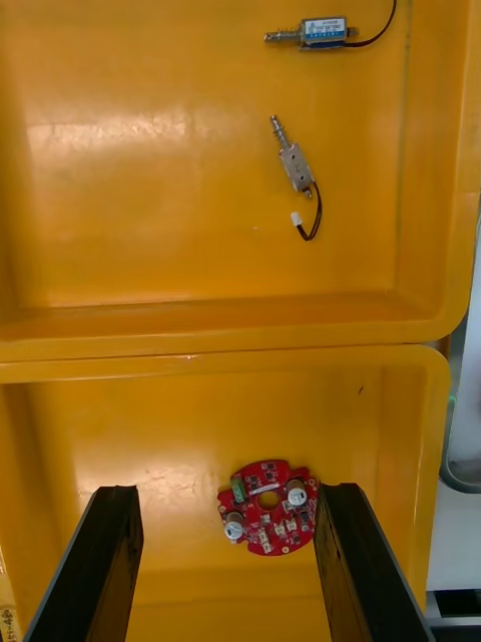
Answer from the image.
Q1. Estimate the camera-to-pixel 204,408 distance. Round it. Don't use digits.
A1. Thirty-four centimetres

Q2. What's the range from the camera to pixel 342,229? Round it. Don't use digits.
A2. Thirty centimetres

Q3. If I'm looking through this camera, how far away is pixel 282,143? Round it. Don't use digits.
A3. Twenty-eight centimetres

